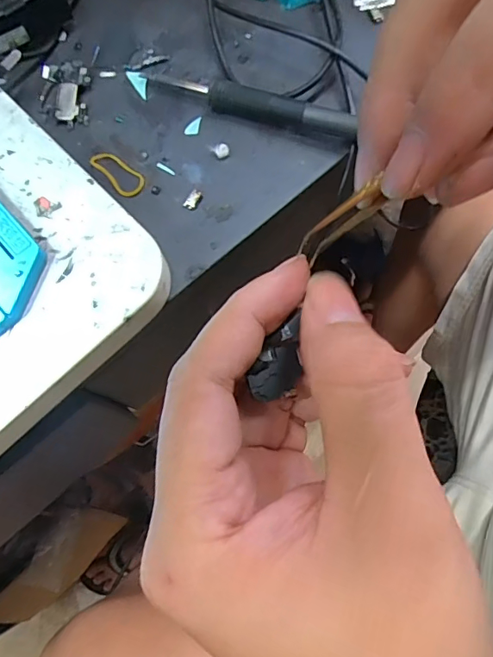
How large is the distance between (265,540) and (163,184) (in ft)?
0.69

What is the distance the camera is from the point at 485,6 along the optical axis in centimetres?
10.1

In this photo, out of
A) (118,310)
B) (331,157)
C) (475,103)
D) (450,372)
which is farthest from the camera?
(450,372)

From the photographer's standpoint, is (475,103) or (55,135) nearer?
(475,103)

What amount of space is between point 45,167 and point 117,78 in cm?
8.6

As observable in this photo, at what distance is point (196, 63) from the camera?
0.29 m

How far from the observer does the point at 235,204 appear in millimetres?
265

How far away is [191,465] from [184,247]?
0.16 meters

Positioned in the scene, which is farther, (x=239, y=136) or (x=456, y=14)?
(x=239, y=136)

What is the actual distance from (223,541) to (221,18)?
297mm

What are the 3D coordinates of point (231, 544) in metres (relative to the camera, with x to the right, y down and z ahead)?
(-0.004, 0.052, 0.115)

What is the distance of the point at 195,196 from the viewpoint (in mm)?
264

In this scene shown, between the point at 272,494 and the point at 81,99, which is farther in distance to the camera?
the point at 81,99

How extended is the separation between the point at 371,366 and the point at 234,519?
0.05 metres

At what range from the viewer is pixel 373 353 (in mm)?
117

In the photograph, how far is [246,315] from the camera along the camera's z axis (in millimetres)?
141

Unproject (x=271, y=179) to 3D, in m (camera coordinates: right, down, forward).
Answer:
(0.014, -0.083, 0.270)

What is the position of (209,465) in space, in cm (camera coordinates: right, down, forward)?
(-0.9, 3.5, 12.2)

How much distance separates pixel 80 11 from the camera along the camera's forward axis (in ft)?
0.99

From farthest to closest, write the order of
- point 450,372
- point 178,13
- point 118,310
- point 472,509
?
point 450,372 → point 472,509 → point 178,13 → point 118,310

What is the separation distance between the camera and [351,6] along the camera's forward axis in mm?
300

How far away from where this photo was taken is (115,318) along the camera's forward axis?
221 mm

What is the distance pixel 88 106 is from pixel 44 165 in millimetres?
61
